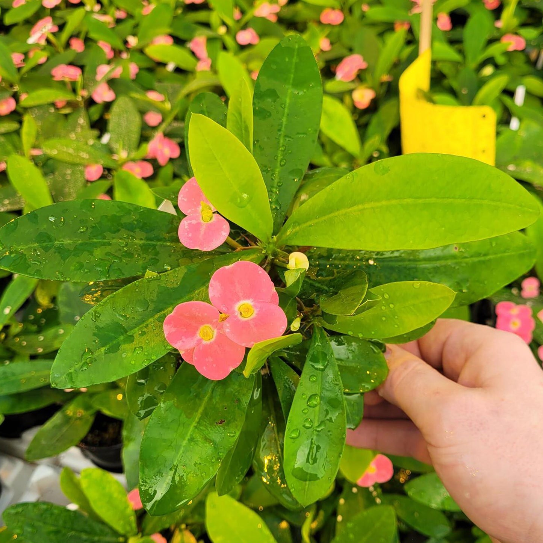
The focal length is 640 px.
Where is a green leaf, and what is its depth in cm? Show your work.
Position in the image: (412, 205)
Edge pixels: (289, 218), (528, 194)
Size in pixels = √((528 - 289)² + (218 - 194)²) = 240 px
Physical size ≈ 13.1 cm
Depth = focal length · physical size / size in pixels = 640 · 13.1 / 240 = 34.9 cm
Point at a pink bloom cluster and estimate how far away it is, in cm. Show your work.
Position in the image: (227, 320)
Edge pixels: (183, 357), (271, 281)
Size in pixels = √((271 - 183)² + (357 - 281)²) = 116 px
Physical size ≈ 6.2 cm
Depth = focal length · physical size / size in pixels = 640 · 6.2 / 116 = 34.2 cm
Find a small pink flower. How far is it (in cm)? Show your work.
Position in the image: (247, 303)
Edge pixels: (225, 266), (268, 339)
Size in pixels = √((268 - 225)² + (339 - 266)²) = 85 px
Physical size ≈ 4.4 cm
Depth = focal length · physical size / size in pixels = 640 · 4.4 / 85 = 33.1 cm
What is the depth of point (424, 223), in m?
0.347
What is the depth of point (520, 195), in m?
0.339
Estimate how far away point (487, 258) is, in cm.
43.7
